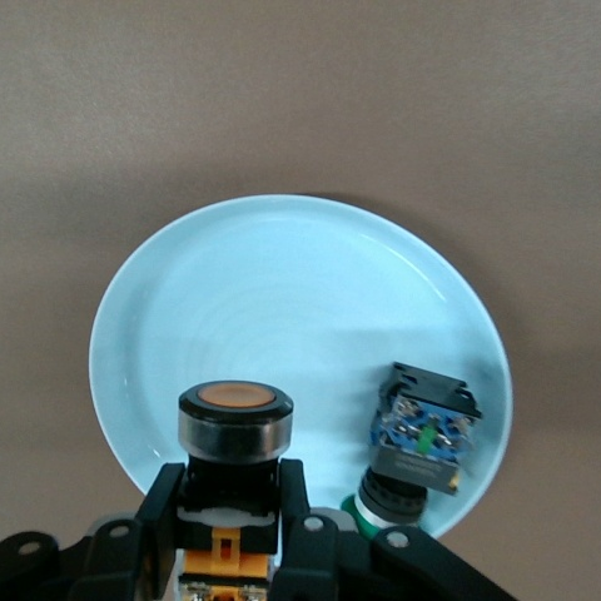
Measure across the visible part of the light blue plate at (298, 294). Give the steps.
True size ≈ 17.7 cm
Edge pixels: (94, 323), (510, 387)
Size in the image = sqrt((510 - 94)^2 + (387 - 323)^2) = 421 px
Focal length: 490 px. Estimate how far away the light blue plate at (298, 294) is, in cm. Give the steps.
Distance = focal length * true size / size in the image = 490 * 17.7 / 421 = 20.6 cm
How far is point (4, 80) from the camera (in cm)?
20.8
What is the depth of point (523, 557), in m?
0.235
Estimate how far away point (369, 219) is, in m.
0.181
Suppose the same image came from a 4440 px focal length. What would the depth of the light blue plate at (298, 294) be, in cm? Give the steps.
Distance = focal length * true size / size in the image = 4440 * 17.7 / 421 = 186.7 cm
